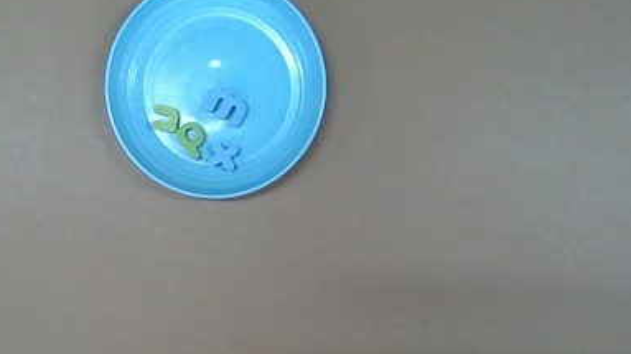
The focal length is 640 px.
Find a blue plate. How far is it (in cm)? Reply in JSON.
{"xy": [215, 65], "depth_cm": 58.9}
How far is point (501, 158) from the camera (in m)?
0.599
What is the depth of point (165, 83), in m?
0.592
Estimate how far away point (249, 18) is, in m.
0.578
